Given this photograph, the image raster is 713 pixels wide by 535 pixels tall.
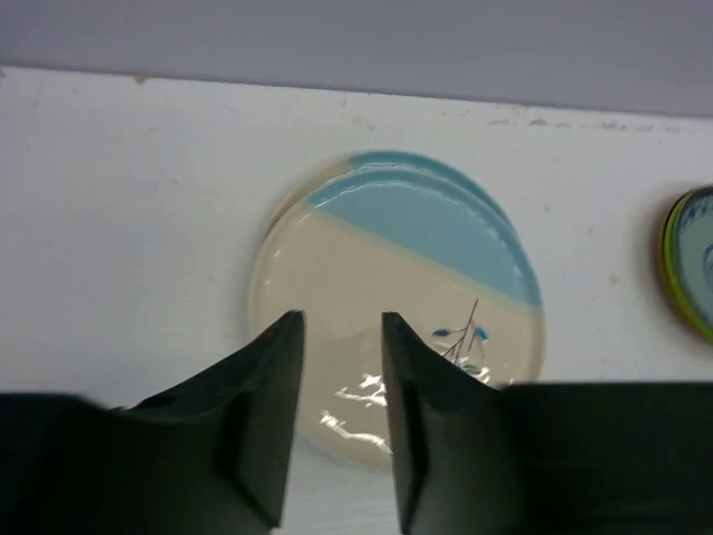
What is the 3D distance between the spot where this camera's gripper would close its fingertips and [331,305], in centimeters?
15.7

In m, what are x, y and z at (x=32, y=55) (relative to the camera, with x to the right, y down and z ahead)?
(-0.222, -0.148, 0.292)

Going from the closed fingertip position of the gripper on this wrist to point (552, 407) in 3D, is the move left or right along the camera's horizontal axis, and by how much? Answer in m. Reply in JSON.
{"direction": "right", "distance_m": 0.020}

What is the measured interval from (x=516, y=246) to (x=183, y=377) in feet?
0.843

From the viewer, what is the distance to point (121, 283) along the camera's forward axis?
0.284m

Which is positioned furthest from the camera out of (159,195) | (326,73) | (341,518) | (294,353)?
(326,73)

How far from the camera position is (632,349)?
0.353m

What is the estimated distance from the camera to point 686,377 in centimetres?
35.8

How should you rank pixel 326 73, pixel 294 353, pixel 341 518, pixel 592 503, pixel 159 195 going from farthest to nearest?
pixel 326 73, pixel 159 195, pixel 341 518, pixel 294 353, pixel 592 503

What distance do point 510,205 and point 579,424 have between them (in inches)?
13.76

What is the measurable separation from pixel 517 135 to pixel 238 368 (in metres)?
0.353

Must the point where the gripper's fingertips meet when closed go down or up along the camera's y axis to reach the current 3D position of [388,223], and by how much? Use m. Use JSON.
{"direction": "up", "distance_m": 0.053}

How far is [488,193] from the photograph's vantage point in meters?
0.350

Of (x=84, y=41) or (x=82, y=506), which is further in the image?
(x=84, y=41)

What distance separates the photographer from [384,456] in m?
0.295

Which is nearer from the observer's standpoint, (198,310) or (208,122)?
(198,310)

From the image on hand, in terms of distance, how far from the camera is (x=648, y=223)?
383mm

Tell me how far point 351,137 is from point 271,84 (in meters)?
0.075

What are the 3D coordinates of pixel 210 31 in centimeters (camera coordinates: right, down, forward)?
(-9.8, -15.9, 28.3)

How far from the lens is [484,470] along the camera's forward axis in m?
0.046

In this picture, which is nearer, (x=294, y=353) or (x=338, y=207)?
(x=294, y=353)

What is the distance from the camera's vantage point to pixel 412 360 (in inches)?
3.84

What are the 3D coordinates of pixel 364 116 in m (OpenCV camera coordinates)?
(0.004, -0.125, 0.347)

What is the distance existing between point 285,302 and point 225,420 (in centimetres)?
23.1

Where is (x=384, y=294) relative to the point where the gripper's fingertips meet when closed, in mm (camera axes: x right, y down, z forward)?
(24, -1, 168)

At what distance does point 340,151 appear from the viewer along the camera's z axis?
1.105 feet

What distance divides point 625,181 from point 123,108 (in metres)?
0.418
